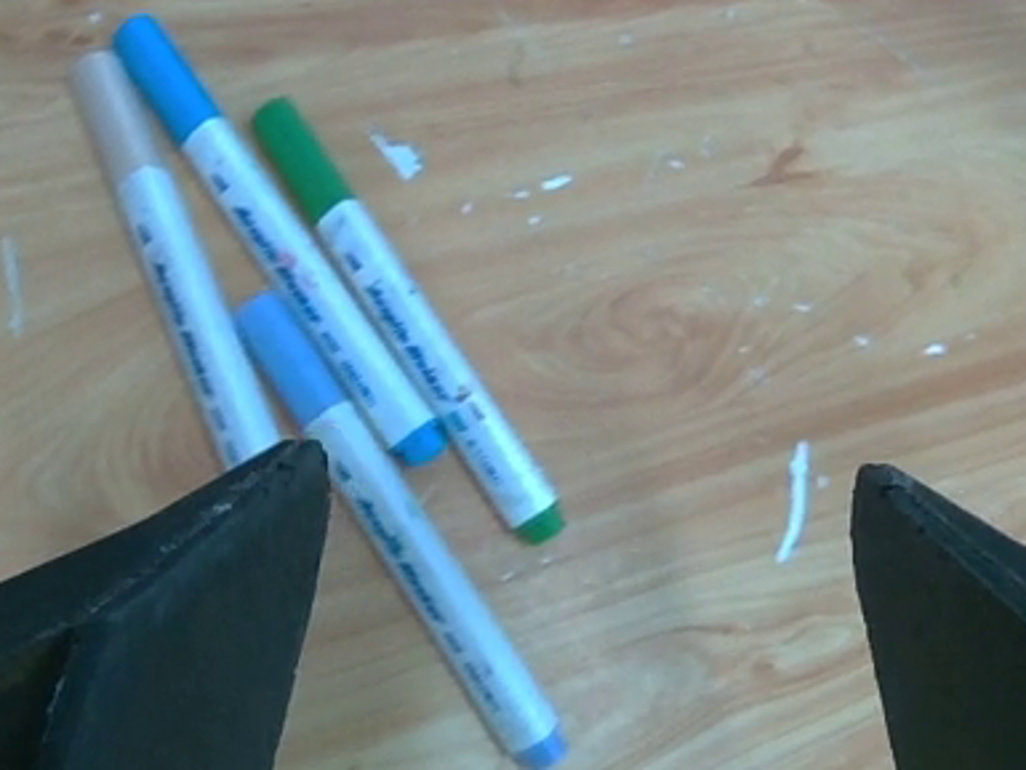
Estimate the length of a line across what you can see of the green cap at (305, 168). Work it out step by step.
Physical span ≈ 2.9 cm
Endpoints: (264, 107), (331, 207)
Span in pixels = √((331 − 264)² + (207 − 107)²) = 120 px
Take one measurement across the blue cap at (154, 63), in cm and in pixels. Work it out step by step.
Physical span ≈ 3.0 cm
Endpoints: (124, 21), (198, 126)
Span in pixels = √((198 − 124)² + (126 − 21)²) = 128 px
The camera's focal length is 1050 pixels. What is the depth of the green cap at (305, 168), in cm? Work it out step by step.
Depth = focal length × physical span ÷ span in pixels = 1050 × 2.9 ÷ 120 = 25.4 cm
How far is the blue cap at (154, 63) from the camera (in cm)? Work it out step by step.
Depth = focal length × physical span ÷ span in pixels = 1050 × 3.0 ÷ 128 = 24.6 cm
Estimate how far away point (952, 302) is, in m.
0.32
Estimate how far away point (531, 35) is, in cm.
29.1
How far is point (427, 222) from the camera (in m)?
0.26
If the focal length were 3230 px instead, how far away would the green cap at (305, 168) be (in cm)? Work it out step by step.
Depth = focal length × physical span ÷ span in pixels = 3230 × 2.9 ÷ 120 = 78.1 cm
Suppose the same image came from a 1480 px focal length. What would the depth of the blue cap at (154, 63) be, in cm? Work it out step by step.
Depth = focal length × physical span ÷ span in pixels = 1480 × 3.0 ÷ 128 = 34.7 cm
